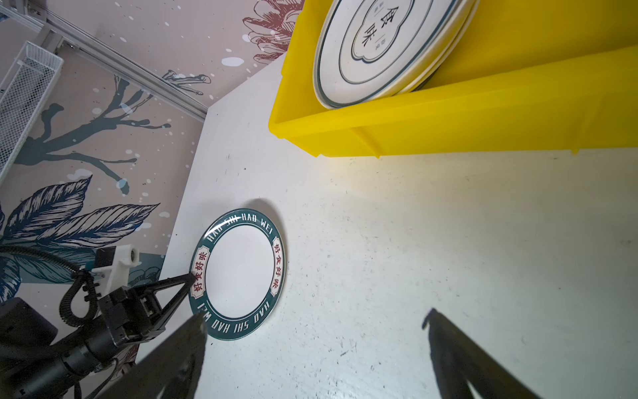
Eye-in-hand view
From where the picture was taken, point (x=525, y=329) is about 157 mm away.
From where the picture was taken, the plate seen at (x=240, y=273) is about 381 mm away.
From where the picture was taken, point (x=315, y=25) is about 299 mm away.
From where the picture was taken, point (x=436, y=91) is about 142 mm away.
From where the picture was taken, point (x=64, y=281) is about 535 mm away.
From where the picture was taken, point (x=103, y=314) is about 284 mm away.
